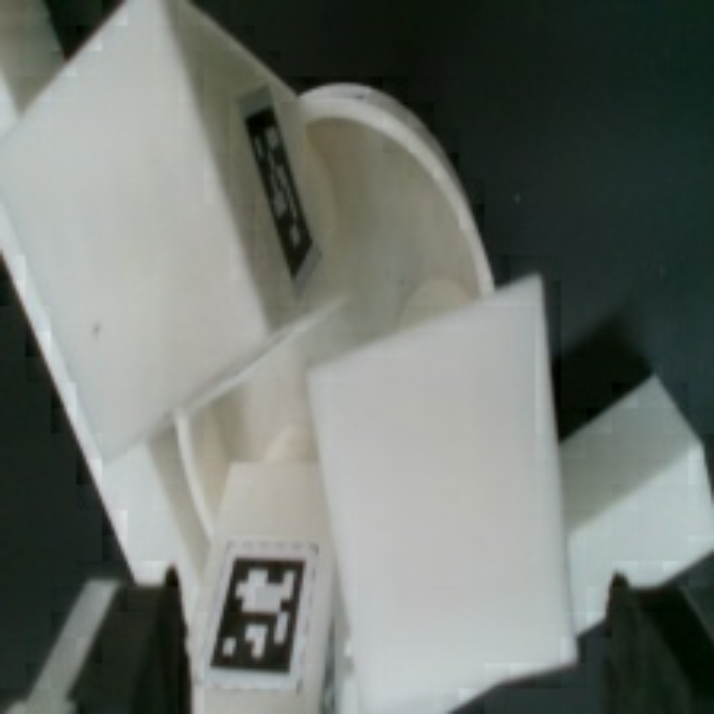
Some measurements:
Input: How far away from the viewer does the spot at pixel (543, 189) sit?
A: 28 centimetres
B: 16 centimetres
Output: B
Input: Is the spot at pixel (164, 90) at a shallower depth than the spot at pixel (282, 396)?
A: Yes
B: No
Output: A
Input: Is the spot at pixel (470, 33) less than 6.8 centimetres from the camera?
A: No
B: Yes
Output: A
